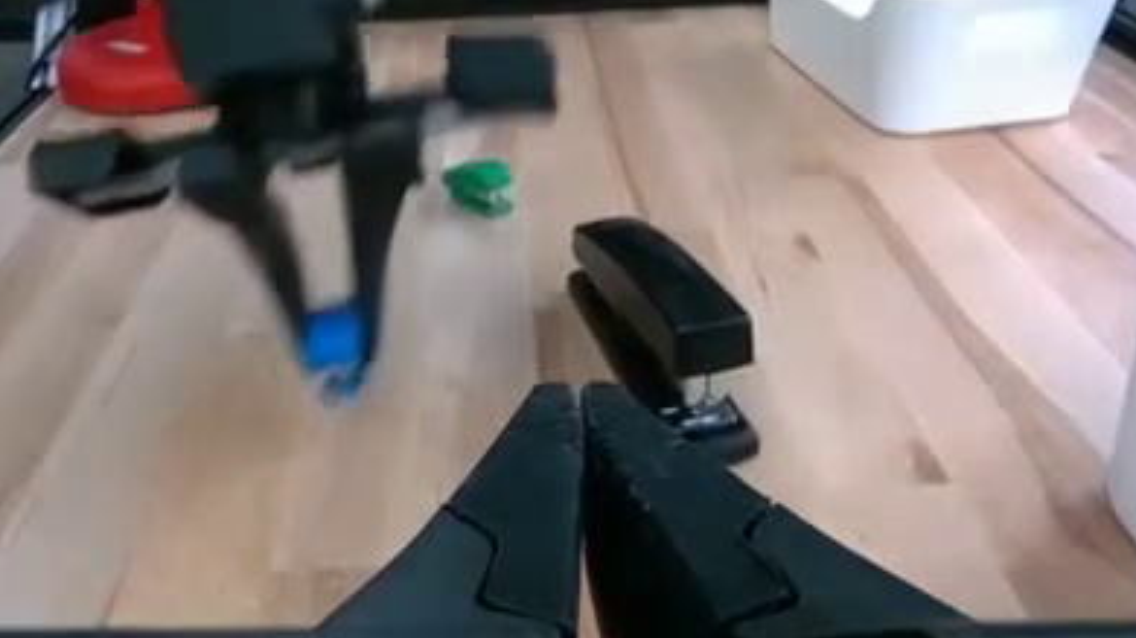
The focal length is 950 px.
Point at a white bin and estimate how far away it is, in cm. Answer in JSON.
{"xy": [948, 30], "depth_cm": 48.7}
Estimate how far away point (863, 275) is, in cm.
40.9
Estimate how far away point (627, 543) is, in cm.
8.1
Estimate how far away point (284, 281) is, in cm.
32.9
